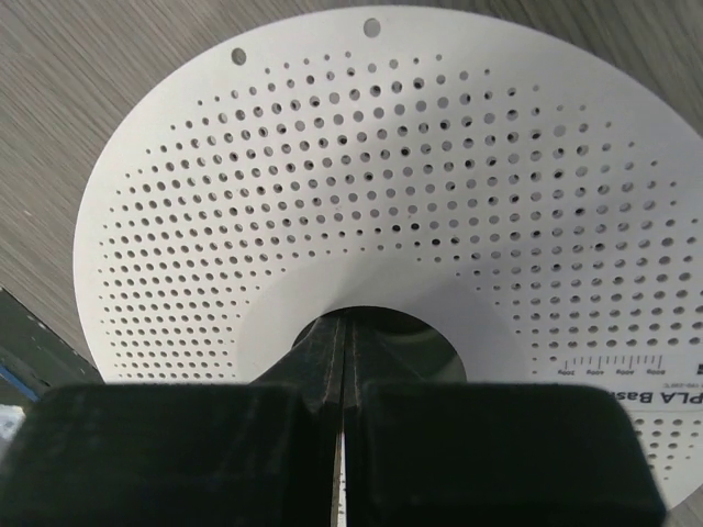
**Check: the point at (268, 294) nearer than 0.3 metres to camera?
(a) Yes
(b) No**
(a)

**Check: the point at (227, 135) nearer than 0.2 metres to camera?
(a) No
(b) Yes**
(b)

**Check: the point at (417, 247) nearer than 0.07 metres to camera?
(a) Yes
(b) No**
(b)

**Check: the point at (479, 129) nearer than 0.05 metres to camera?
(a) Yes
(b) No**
(b)

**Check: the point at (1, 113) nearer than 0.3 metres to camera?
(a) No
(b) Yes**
(b)

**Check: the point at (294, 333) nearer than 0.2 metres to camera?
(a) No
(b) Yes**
(b)

